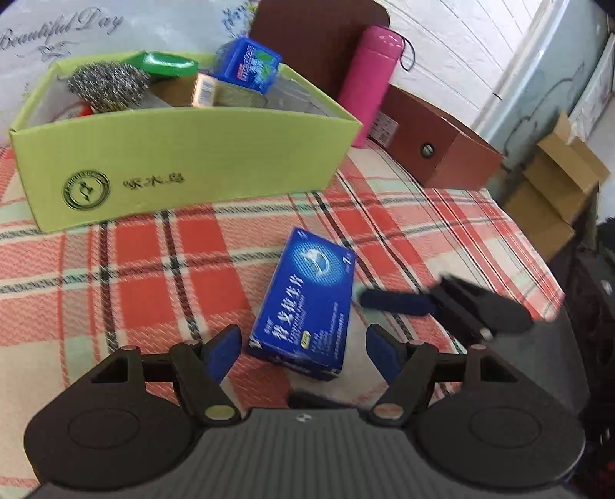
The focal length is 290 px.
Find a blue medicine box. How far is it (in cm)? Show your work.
Position in the image: (308, 303)
Edges: (268, 289), (349, 319)
Size in pixels = √((349 - 268)² + (319 - 289)²) = 86 px
True size ≈ 5.5 cm
Depth = focal length · true size / size in pixels = 290 · 5.5 / 86 = 18.5 cm
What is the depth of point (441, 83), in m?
0.49
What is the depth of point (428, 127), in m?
0.38
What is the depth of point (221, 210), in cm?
22.9
